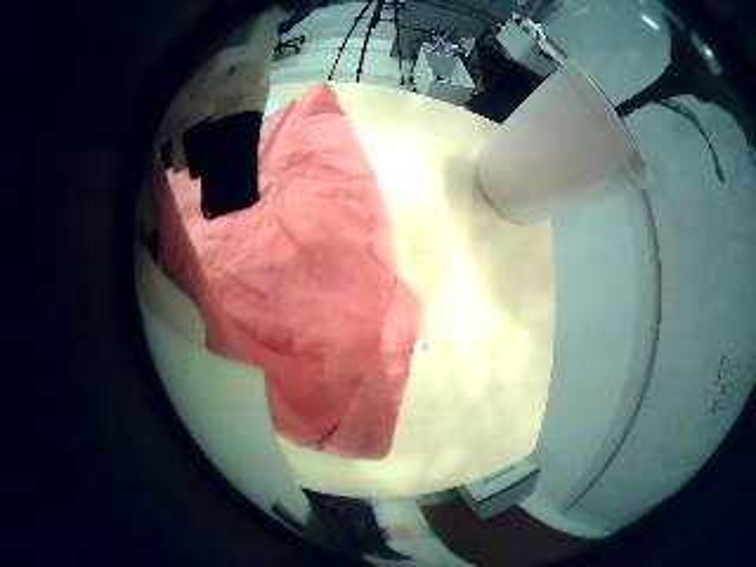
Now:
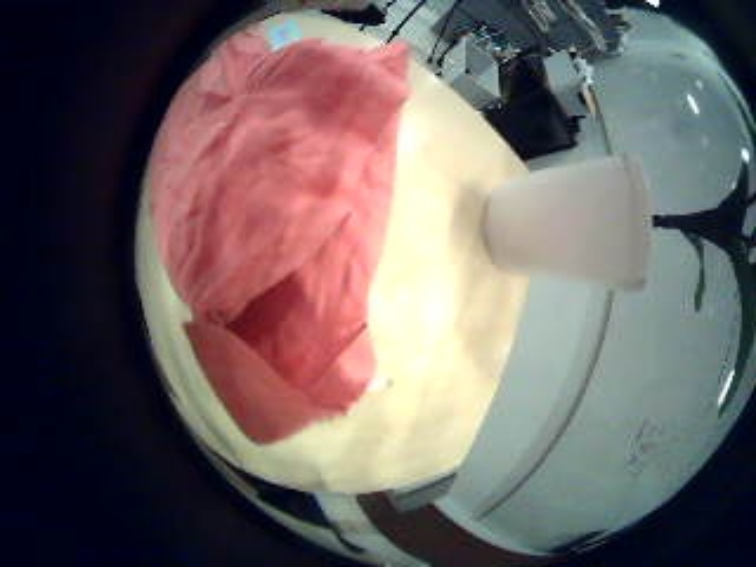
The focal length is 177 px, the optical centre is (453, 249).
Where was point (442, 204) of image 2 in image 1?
[436, 177]
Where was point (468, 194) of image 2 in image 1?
[458, 165]
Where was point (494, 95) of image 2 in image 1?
[470, 87]
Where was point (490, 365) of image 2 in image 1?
[536, 325]
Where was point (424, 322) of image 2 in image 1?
[448, 281]
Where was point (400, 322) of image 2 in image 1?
[425, 283]
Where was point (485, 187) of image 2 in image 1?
[470, 153]
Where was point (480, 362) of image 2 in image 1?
[524, 322]
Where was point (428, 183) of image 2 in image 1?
[419, 165]
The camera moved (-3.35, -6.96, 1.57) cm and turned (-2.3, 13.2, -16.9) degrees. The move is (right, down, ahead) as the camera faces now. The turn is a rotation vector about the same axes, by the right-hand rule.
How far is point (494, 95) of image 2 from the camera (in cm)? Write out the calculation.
Match in image 1: (470, 87)
Lens distortion: too large to triangulate
Estimated depth: about 75.1 cm
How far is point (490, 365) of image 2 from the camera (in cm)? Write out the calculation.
Match in image 1: (536, 325)
Lens distortion: too large to triangulate
Estimated depth: about 30.1 cm
